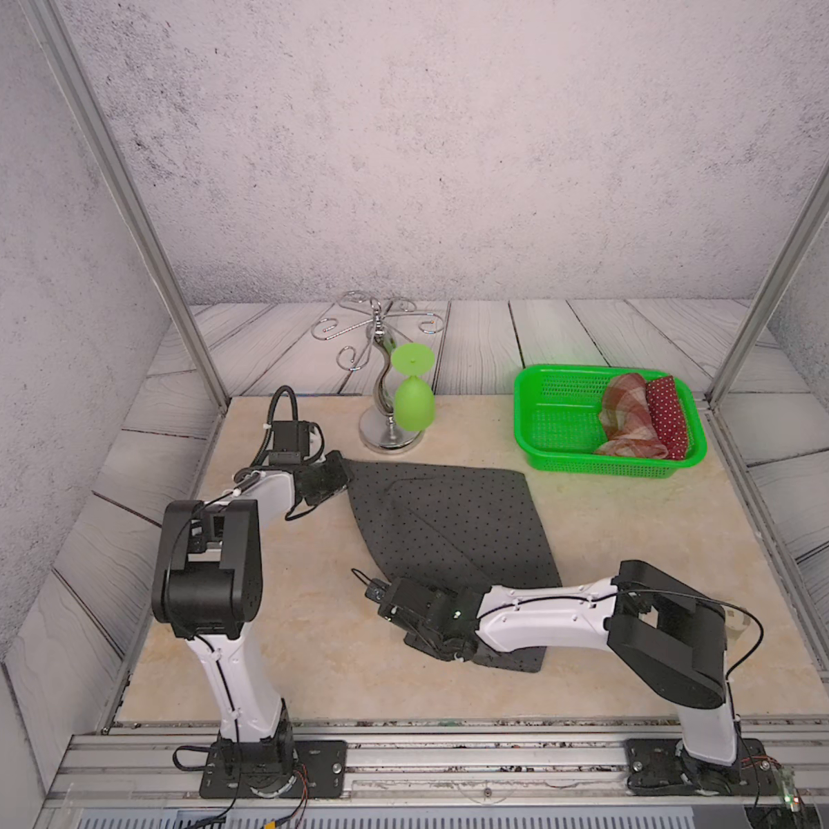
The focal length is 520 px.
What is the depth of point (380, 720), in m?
0.812
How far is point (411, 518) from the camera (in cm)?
99.4
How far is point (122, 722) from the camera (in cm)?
80.9
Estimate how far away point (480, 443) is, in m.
1.153
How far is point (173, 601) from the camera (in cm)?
51.7
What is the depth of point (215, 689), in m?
0.585
